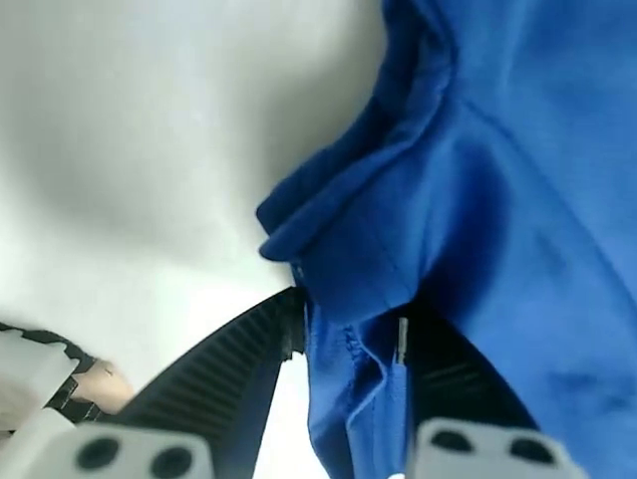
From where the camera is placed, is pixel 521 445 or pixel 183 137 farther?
pixel 183 137

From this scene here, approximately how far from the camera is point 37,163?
10.9cm

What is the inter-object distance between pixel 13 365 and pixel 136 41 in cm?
10.3

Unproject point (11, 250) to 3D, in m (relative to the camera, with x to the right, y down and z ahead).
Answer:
(-0.086, 0.003, 0.128)

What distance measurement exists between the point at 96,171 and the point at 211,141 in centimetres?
3.2

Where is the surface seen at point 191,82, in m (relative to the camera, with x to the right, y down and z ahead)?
(-0.025, -0.030, 0.089)

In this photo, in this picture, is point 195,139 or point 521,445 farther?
point 195,139

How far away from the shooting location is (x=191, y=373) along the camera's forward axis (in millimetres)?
95

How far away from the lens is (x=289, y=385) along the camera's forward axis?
130mm

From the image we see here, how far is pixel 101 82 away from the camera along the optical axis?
94 millimetres

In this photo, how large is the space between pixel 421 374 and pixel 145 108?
3.13 inches

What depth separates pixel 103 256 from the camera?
0.397ft

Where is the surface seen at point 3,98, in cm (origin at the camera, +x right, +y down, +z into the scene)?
(-7.0, -3.1, 10.2)

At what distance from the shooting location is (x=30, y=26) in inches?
3.59

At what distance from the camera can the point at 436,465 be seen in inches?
2.76

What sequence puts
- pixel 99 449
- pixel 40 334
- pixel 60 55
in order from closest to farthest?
pixel 99 449 → pixel 60 55 → pixel 40 334

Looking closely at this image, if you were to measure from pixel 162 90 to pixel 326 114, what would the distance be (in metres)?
0.034

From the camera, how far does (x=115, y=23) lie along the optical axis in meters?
0.086

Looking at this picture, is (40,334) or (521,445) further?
(40,334)

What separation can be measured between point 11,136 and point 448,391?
113 mm

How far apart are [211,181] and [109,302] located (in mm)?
56

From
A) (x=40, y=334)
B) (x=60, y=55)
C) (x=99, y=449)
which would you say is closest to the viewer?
(x=99, y=449)

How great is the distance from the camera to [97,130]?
0.329ft
